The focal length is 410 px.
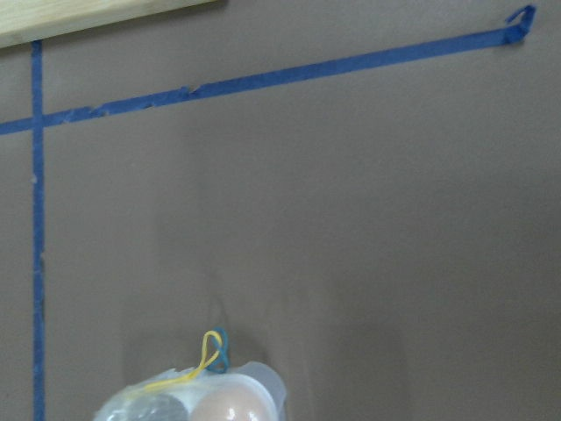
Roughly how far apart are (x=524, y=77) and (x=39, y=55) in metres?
0.349

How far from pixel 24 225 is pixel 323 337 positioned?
9.55 inches

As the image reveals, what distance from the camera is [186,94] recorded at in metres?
0.289

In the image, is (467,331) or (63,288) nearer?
(467,331)

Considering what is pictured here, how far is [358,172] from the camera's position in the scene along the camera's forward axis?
0.257 m

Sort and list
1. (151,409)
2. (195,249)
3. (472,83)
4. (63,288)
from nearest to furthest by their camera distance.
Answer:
(151,409) < (472,83) < (195,249) < (63,288)

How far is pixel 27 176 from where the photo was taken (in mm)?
316

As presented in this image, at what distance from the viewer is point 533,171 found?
234mm

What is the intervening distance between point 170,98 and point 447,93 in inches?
7.37

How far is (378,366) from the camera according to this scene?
247 mm

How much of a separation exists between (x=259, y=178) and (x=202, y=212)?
0.155ft

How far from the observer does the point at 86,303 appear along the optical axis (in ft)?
0.971

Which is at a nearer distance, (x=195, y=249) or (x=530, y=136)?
(x=530, y=136)

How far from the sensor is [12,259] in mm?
313

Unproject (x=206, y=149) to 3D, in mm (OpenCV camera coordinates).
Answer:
(-52, -42, 283)

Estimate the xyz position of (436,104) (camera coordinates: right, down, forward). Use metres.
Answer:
(0.095, -0.064, 0.249)

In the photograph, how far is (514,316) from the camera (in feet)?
0.759

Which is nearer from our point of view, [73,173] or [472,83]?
[472,83]

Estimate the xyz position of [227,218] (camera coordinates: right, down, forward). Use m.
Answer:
(-0.037, 0.007, 0.276)

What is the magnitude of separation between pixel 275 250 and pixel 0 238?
0.732ft

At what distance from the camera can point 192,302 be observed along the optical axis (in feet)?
0.909

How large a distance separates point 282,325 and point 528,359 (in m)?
0.143

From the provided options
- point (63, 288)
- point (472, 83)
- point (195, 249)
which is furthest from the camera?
point (63, 288)
